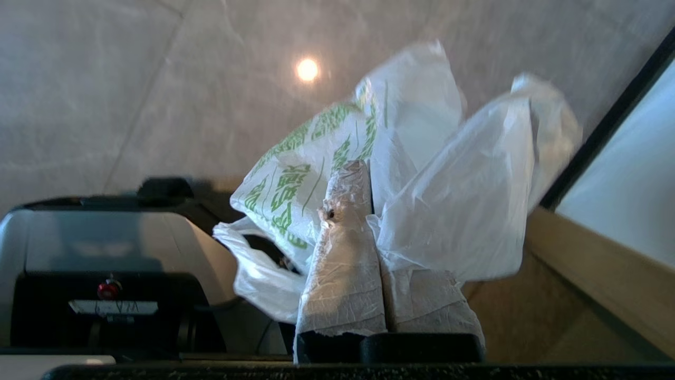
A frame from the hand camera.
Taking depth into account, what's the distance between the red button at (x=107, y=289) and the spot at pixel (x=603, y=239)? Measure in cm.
Around 80.4 centimetres, point to point.

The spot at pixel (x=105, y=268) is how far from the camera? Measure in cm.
Close to 50.0 centimetres.

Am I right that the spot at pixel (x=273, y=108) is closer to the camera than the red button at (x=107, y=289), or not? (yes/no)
no

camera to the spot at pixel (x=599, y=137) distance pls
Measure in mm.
704 millimetres from the camera.

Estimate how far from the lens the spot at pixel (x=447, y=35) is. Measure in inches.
The camera is 25.9 inches from the spot at pixel (x=447, y=35).

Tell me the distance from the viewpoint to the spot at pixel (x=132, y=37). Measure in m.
I'd say 0.659 metres.

